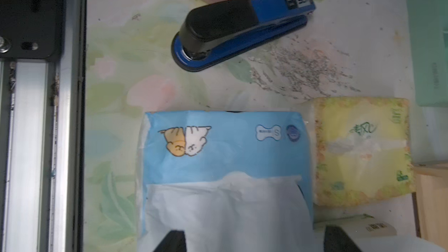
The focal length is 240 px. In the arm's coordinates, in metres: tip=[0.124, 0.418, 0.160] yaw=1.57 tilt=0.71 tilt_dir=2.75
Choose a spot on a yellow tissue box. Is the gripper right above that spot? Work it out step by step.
Yellow tissue box: pixel (360, 126)
Spot straight below the gripper: (214, 196)
Gap right in the picture ≈ 0.150 m
Gap up in the picture ≈ 0.054 m
Picture right, in the arm's axes = (cos(yaw), sin(yaw)) = (cos(1.57), sin(1.57)) = (0.001, 1.000)
Picture up, in the arm's axes = (-sin(yaw), cos(yaw)) = (-1.000, 0.001)
Move = gap right · picture right + gap up · picture up = 0.150 · (0.001, 1.000) + 0.054 · (-1.000, 0.001) = (-0.054, 0.150) m
New position = tip + move = (0.124, 0.418) + (-0.054, 0.150) = (0.070, 0.568) m
Length of the move = √((-0.054)² + 0.150²) = 0.159 m
Lined up (within 0.02 m)? 0.159 ≥ 0.02, so no
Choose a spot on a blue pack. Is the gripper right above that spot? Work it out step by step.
Blue pack: pixel (199, 145)
Spot straight below the gripper: (214, 196)
Gap right in the picture ≈ -0.011 m
Gap up in the picture ≈ 0.034 m
Picture right, in the arm's axes = (cos(yaw), sin(yaw)) = (cos(1.57), sin(1.57)) = (0.001, 1.000)
Picture up, in the arm's axes = (-sin(yaw), cos(yaw)) = (-1.000, 0.001)
Move = gap right · picture right + gap up · picture up = -0.011 · (0.001, 1.000) + 0.034 · (-1.000, 0.001) = (-0.034, -0.011) m
New position = tip + move = (0.124, 0.418) + (-0.034, -0.011) = (0.090, 0.407) m
Length of the move = √((-0.034)² + (-0.011)²) = 0.036 m
Lined up (within 0.02 m)? 0.036 ≥ 0.02, so no
